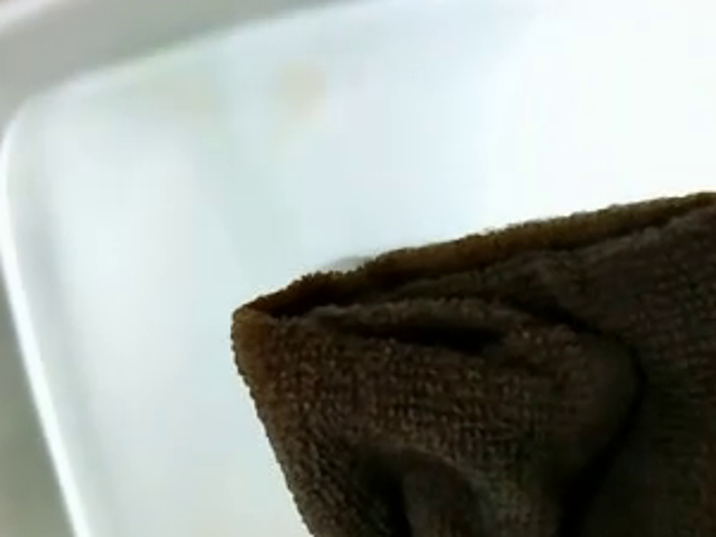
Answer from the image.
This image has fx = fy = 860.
Can you tell how much farther the camera is from the spot at (96, 72) than from the spot at (308, 283)?

4.3 centimetres more distance.

Which has the larger depth value, the spot at (170, 165) or the spot at (557, 331)?

The spot at (170, 165) is the more distant one.

depth from camera for the cloth near (588, 388)

Maybe 11.1 centimetres.

Compute the depth of the spot at (455, 169) in camera coordinates.

Around 14.0 centimetres.

What's the camera's distance to the spot at (289, 215)?

Around 16.0 centimetres.

